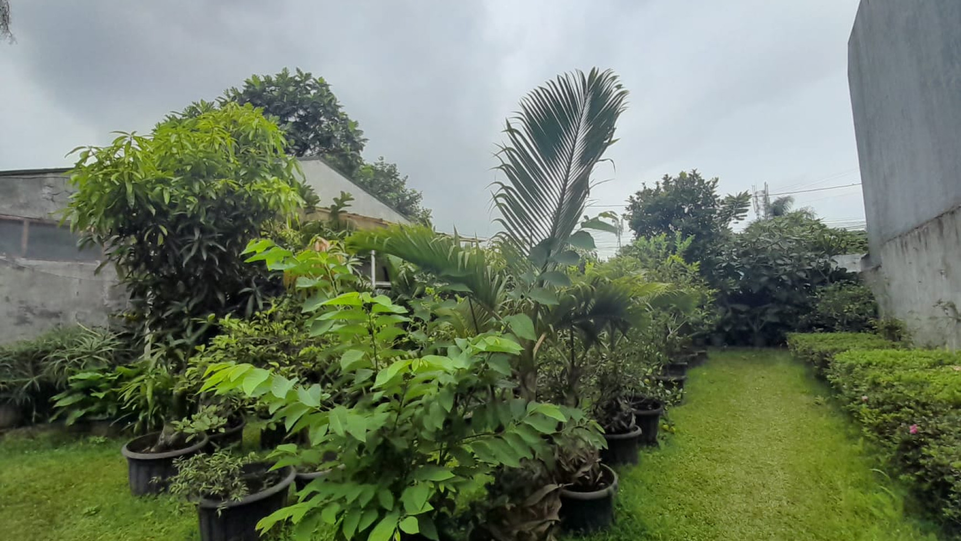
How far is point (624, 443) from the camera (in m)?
2.99
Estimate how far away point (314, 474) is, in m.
2.49
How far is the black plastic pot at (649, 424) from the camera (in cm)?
341.6
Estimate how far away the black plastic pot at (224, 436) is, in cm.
335.9
